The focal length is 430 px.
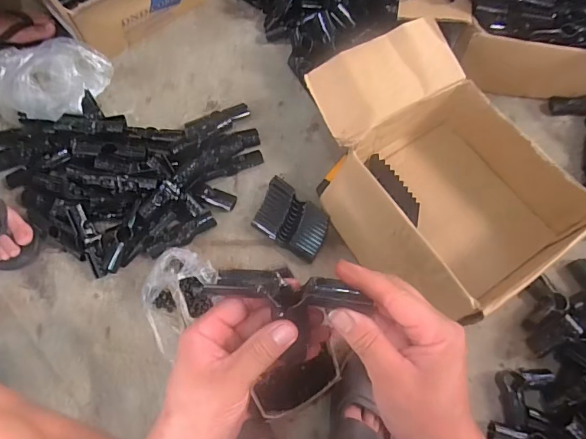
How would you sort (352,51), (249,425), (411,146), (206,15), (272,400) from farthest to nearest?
(206,15) → (411,146) → (352,51) → (272,400) → (249,425)

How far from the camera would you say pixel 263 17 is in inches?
40.05

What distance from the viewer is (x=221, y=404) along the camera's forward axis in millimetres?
306

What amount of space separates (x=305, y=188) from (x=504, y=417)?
0.507m

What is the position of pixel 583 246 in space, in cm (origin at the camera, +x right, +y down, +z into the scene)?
(57.3, 5.4, 84.5)

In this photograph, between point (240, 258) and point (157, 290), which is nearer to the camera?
point (157, 290)

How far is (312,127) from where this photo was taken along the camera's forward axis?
89.4 centimetres

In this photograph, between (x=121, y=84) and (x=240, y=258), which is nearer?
(x=240, y=258)

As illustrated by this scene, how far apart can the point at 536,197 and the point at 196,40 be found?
2.585 ft

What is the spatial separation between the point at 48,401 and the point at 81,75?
62.6 centimetres

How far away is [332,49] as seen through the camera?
86.6cm

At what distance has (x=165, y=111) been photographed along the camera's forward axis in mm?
917

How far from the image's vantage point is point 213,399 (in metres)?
0.305

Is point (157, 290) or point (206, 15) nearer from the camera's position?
point (157, 290)

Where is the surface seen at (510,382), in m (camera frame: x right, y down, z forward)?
(0.346, 0.259, 0.684)

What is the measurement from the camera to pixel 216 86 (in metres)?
0.943

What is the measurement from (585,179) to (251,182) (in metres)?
0.665

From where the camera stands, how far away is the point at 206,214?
79.6cm

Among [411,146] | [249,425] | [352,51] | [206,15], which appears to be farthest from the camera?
[206,15]

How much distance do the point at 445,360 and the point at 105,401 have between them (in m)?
0.603

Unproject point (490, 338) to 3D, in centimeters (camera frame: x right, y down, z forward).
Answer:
(33.5, 20.3, 72.9)

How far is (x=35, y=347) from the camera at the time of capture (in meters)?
0.722

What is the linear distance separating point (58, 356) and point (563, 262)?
90.8cm
